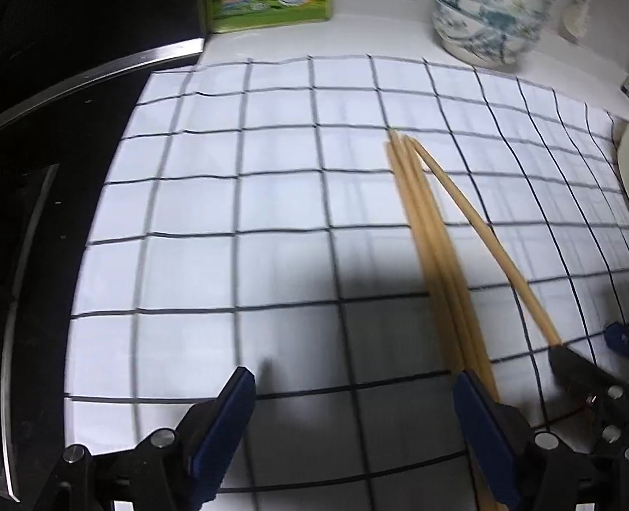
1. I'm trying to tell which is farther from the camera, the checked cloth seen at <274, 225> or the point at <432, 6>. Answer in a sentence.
Between the checked cloth seen at <274, 225> and the point at <432, 6>, the more distant from the lens is the point at <432, 6>.
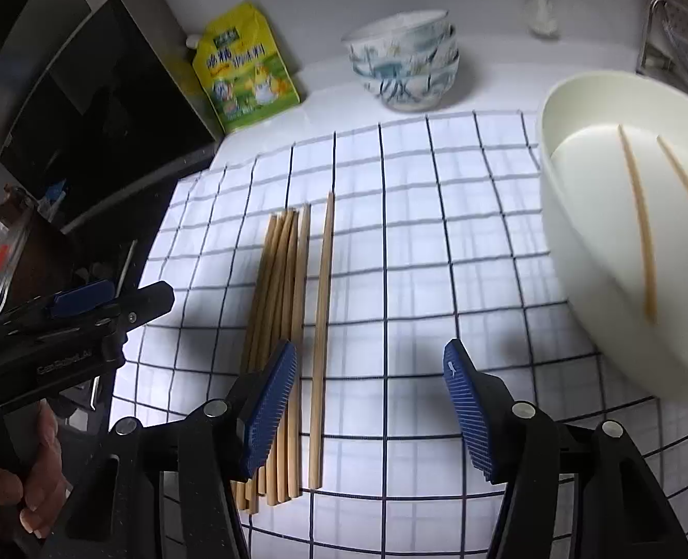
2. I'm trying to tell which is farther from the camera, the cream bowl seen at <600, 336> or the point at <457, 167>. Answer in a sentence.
Between the cream bowl seen at <600, 336> and the point at <457, 167>, the more distant from the lens is the point at <457, 167>.
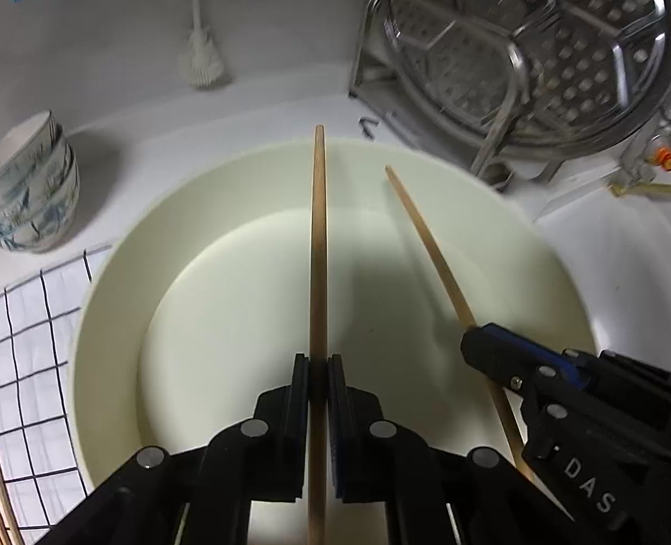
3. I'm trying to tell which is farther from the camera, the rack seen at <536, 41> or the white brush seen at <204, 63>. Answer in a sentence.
Between the rack seen at <536, 41> and the white brush seen at <204, 63>, the more distant from the lens is the white brush.
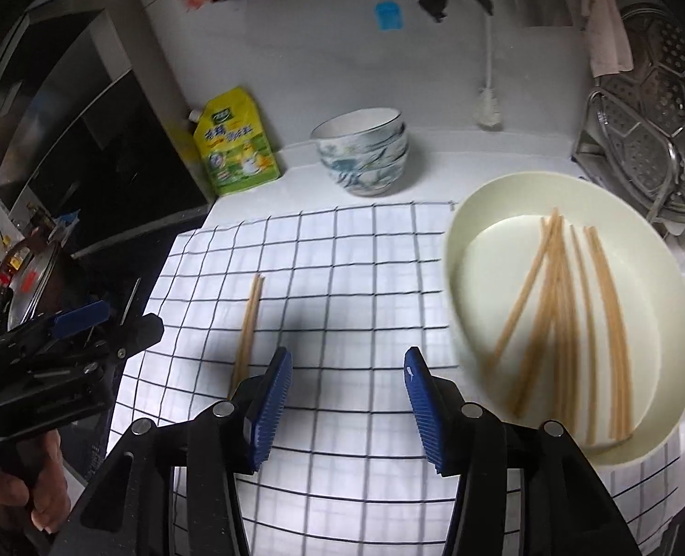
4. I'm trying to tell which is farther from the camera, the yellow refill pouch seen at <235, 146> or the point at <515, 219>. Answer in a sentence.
Between the yellow refill pouch seen at <235, 146> and the point at <515, 219>, the more distant from the lens is the yellow refill pouch seen at <235, 146>.
